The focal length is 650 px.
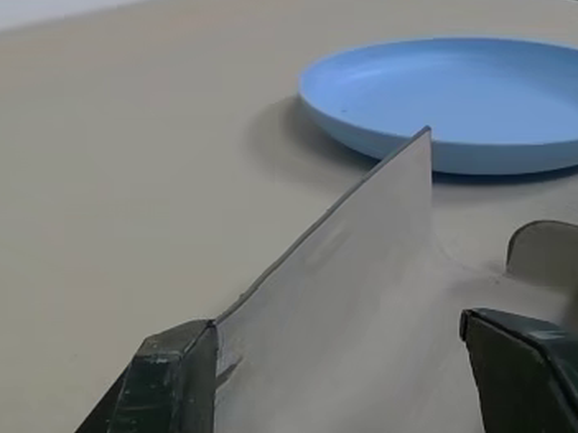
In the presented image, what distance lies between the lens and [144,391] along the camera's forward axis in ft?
0.242

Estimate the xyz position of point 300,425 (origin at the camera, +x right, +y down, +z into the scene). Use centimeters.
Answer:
(0.3, 6.0, 18.4)

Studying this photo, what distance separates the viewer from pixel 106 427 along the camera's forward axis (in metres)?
0.069

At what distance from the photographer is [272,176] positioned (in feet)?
1.111

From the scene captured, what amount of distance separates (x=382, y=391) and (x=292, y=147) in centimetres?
19.6

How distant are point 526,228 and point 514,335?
0.152 meters

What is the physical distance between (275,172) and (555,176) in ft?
0.460

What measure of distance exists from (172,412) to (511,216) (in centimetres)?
24.6

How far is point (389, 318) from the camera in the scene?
8.73 inches

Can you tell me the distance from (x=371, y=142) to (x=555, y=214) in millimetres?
93

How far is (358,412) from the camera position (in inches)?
7.61

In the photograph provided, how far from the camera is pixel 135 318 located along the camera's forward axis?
240 millimetres

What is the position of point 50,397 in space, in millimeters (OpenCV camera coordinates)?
(-78, 59, 205)

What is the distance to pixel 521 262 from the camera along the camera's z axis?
0.237m

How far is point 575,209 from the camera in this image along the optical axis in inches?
11.60

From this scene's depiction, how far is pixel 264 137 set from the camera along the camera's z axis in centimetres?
38.5

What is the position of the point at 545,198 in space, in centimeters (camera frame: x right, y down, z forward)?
(11.9, -0.8, 30.4)

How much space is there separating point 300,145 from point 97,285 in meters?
0.156
